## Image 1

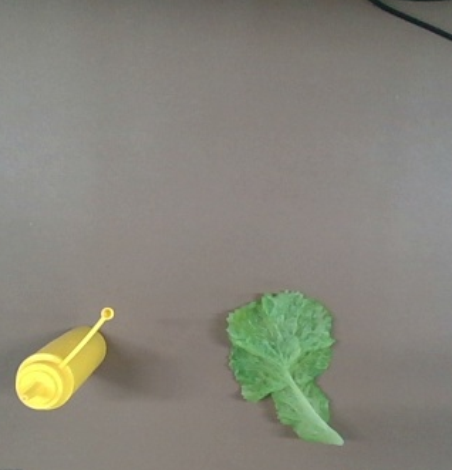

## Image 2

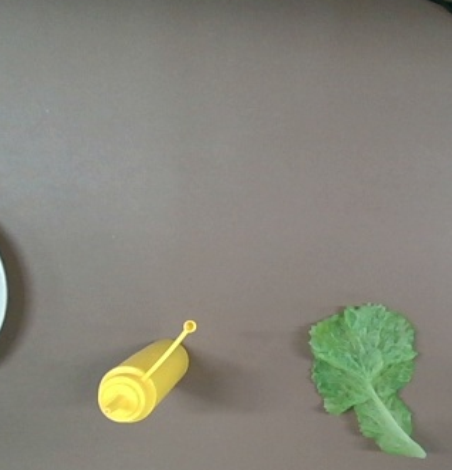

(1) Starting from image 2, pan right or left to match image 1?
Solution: Right.
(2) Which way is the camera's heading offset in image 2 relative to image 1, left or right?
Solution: Left.
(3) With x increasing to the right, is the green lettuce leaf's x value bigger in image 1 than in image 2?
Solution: No.
